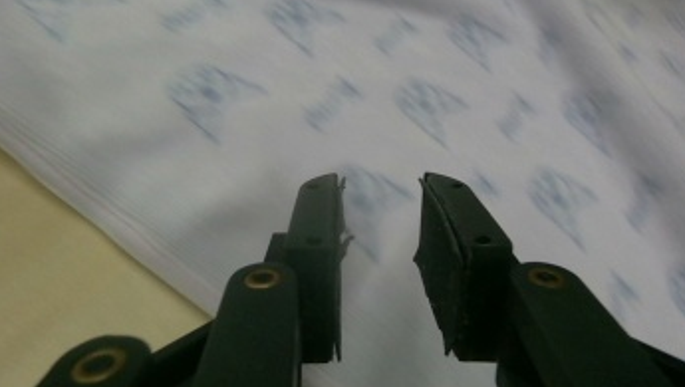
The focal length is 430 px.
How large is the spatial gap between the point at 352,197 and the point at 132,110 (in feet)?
0.249

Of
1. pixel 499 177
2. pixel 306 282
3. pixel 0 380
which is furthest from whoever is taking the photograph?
pixel 499 177

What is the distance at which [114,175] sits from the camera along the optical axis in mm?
126

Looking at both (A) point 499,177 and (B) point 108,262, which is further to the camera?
(A) point 499,177

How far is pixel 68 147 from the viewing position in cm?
12.9

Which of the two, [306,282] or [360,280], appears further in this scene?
[360,280]

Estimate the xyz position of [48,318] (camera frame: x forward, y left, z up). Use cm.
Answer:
(11.0, 7.6, -3.2)

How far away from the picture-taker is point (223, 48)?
0.535 feet

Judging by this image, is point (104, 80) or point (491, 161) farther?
point (491, 161)

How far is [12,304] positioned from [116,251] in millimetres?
27

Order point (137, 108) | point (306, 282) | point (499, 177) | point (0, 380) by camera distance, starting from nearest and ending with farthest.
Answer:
point (306, 282) < point (0, 380) < point (137, 108) < point (499, 177)

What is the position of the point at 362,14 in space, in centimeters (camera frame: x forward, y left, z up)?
(19.8, -0.9, 8.3)

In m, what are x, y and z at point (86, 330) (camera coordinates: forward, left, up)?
(0.112, 0.067, -0.036)

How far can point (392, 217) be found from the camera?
0.490ft

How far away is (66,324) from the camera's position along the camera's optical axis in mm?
111

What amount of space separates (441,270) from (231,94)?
105 mm

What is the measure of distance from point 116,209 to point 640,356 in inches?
5.02

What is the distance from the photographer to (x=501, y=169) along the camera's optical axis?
184 mm

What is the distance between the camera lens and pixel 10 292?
0.360 feet

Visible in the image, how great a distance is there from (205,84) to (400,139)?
7.6 cm

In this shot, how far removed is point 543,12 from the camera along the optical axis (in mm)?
236

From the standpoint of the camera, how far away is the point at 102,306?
116mm
